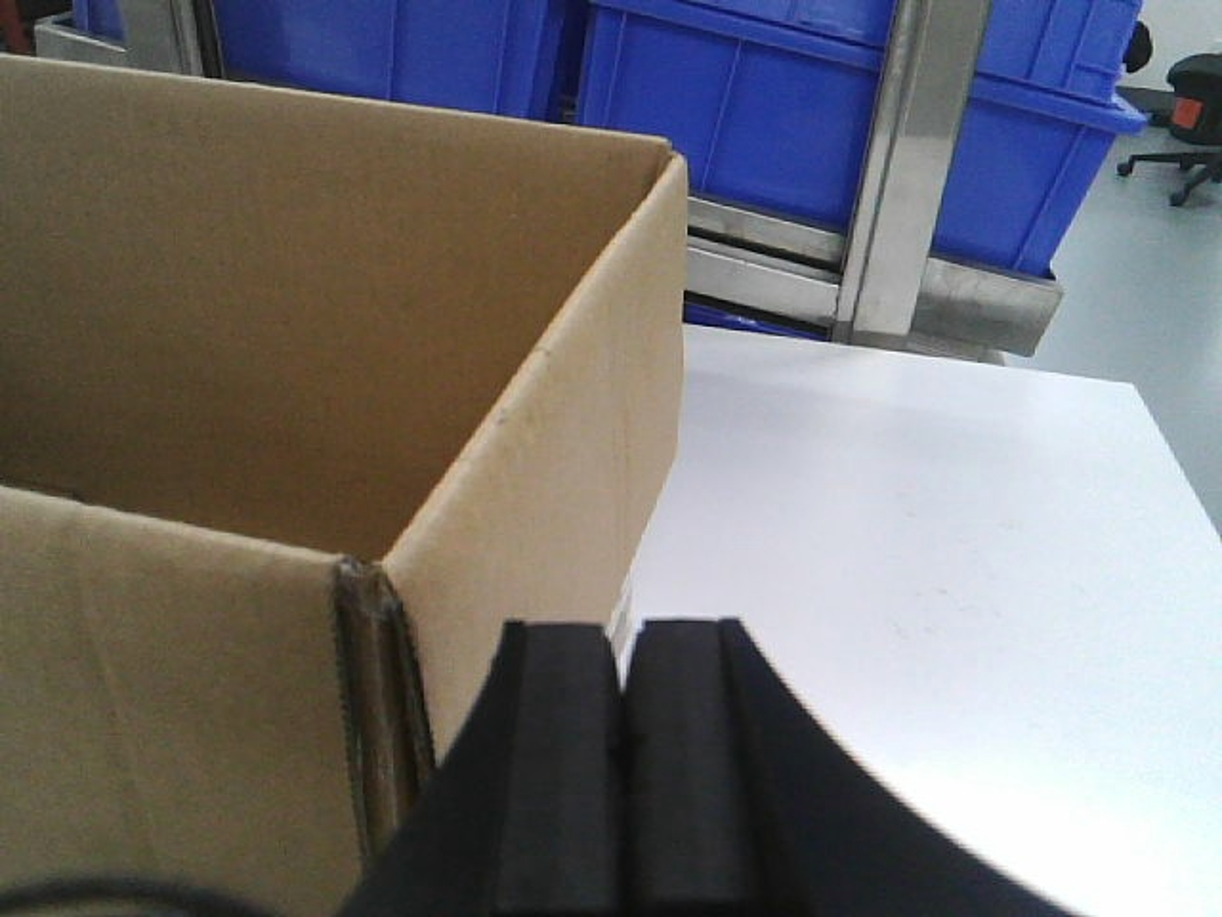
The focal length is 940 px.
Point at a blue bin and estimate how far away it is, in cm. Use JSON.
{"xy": [478, 56], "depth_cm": 83.2}
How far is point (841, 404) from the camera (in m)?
0.73
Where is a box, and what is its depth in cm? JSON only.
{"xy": [319, 333], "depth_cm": 45.1}
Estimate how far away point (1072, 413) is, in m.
0.75
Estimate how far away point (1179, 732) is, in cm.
47.6
